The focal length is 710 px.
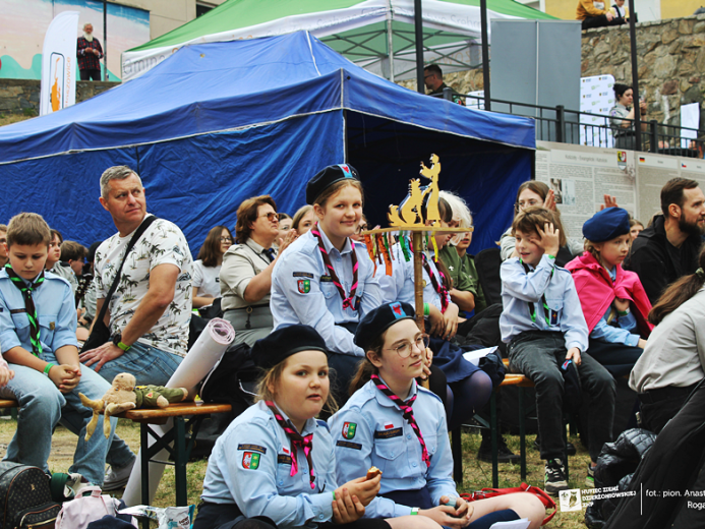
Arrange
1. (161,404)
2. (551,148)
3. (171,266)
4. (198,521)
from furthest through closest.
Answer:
1. (551,148)
2. (171,266)
3. (161,404)
4. (198,521)

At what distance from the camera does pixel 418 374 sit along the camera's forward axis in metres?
2.90

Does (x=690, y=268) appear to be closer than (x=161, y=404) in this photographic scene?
No

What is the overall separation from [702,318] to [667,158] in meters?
8.12

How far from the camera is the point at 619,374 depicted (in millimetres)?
4521

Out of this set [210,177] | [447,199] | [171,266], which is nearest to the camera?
[171,266]

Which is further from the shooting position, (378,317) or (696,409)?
(378,317)

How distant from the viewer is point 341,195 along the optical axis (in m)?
3.37

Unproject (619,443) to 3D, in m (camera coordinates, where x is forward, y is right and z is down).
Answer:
(2.97, 1.12, 0.75)

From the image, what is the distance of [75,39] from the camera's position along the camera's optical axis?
1280 centimetres

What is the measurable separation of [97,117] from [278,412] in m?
6.36

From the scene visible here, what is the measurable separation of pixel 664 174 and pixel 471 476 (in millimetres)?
7654

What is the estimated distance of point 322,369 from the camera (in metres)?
2.64

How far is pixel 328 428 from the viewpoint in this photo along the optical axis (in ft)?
9.32

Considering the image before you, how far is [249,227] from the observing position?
4706 millimetres

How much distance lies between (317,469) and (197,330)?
2.37 m

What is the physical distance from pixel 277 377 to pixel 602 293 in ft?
9.09

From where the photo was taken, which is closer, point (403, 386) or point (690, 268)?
point (403, 386)

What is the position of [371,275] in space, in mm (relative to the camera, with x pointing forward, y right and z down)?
(3595, 98, 54)

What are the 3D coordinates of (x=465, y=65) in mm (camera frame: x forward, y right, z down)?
(12922, 2059, -3627)

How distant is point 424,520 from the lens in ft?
8.58

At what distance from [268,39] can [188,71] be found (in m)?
1.01

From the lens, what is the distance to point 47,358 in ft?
12.5
